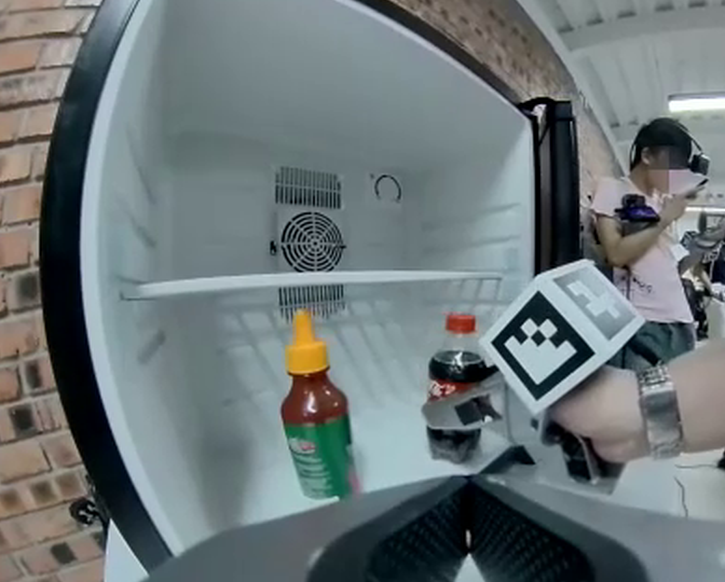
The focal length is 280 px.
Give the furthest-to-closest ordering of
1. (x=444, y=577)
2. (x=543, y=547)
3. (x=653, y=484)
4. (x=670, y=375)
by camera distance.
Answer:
(x=653, y=484) → (x=670, y=375) → (x=444, y=577) → (x=543, y=547)

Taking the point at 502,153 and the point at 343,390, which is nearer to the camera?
the point at 502,153

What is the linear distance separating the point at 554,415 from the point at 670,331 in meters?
1.045

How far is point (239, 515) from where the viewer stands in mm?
222

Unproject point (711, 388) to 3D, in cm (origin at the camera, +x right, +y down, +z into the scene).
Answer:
(19.5, 4.9, 7.4)

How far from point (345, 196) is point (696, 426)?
1.463ft

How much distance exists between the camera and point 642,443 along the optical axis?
3.97 inches

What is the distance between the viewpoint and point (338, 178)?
0.400 metres

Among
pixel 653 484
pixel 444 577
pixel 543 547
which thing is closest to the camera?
pixel 543 547

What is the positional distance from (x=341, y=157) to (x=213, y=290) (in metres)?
0.294

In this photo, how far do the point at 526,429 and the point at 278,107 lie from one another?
376mm

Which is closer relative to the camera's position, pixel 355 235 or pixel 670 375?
pixel 670 375

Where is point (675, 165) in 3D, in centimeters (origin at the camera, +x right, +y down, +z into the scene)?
(98.8, -50.6, 55.3)

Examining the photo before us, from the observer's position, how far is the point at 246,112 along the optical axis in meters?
0.294

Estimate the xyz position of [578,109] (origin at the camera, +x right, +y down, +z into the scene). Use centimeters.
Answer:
(134.3, -135.2, 143.7)

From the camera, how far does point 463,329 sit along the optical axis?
24.7cm

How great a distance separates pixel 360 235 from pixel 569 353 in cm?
33.3

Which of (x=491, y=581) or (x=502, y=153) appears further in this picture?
(x=502, y=153)

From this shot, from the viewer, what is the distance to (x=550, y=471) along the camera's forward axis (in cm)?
26.7

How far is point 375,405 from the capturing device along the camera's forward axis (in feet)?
1.379

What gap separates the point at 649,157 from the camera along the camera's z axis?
634 mm

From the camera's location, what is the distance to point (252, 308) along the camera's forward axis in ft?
1.146

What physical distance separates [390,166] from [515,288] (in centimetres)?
26.5
